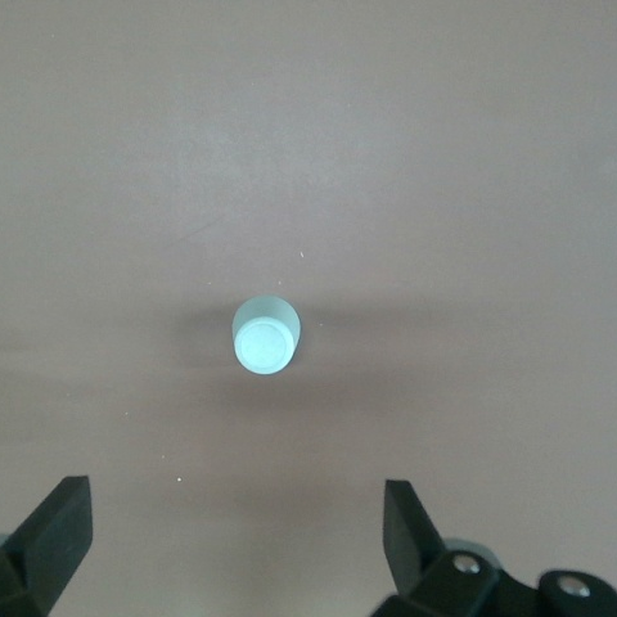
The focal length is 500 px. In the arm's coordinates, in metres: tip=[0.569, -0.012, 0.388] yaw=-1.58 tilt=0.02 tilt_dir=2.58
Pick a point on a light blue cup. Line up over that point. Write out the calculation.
Light blue cup: at (265, 321)
Where the gripper would land: (265, 330)
Offset right in the picture: about 0.000 m
Offset up in the picture: about 0.007 m
Picture right, in the arm's axes = (cos(yaw), sin(yaw)) = (cos(-1.58), sin(-1.58)) = (-0.009, -1.000)
Picture up, in the arm's axes = (-sin(yaw), cos(yaw)) = (1.000, -0.009)
Move = offset right * picture right + offset up * picture up = 0.000 * (-0.009, -1.000) + 0.007 * (1.000, -0.009) = (0.007, 0.000) m
Goal = tip + move = (0.569, -0.012) + (0.007, 0.000) = (0.576, -0.012) m
Length of the move = sqrt(0.007^2 + 0.000^2) = 0.007 m
Already lined up (within 0.02 m)? 0.007 < 0.02, so yes
